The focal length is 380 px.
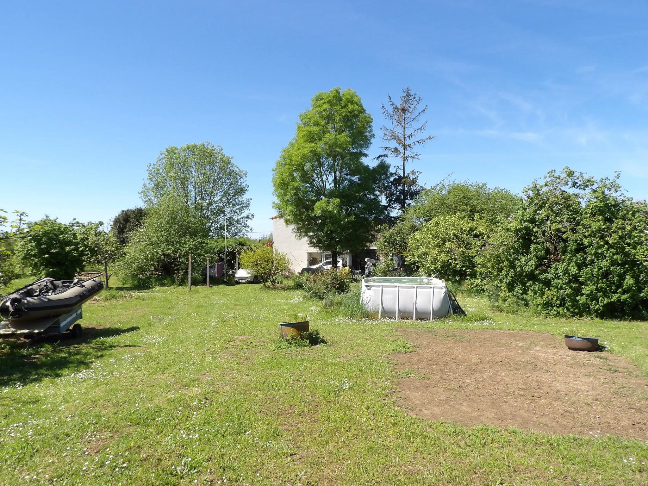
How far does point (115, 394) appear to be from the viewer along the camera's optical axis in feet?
18.4

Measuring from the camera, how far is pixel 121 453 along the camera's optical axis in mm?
4059

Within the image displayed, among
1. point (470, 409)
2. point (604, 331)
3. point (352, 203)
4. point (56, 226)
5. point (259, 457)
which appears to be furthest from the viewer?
point (352, 203)

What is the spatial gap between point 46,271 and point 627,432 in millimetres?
20385

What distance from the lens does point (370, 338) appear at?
360 inches

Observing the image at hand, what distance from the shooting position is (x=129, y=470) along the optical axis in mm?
3781

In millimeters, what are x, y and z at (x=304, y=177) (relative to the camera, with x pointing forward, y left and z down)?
(24547, 1290, -4242)

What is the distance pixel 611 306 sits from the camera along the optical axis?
38.4ft

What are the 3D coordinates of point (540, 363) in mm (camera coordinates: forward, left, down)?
(7078, -4080, 2271)

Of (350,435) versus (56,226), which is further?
(56,226)

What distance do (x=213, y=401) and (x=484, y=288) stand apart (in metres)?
13.3

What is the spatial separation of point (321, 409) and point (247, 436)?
3.66 ft

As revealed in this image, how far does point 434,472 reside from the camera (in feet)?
12.3

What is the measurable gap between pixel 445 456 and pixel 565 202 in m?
11.0

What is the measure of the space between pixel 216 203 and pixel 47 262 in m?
23.6

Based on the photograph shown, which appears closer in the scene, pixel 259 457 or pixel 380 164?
pixel 259 457

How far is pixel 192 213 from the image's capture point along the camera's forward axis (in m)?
28.4

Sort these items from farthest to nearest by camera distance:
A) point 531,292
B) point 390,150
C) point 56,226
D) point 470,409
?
point 390,150
point 56,226
point 531,292
point 470,409

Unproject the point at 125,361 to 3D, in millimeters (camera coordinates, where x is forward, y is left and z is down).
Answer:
(7297, 3844, 2304)

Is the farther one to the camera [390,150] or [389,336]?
[390,150]

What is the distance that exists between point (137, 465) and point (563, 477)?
13.9ft

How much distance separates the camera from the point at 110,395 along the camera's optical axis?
18.2 feet

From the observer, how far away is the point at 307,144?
2391 centimetres
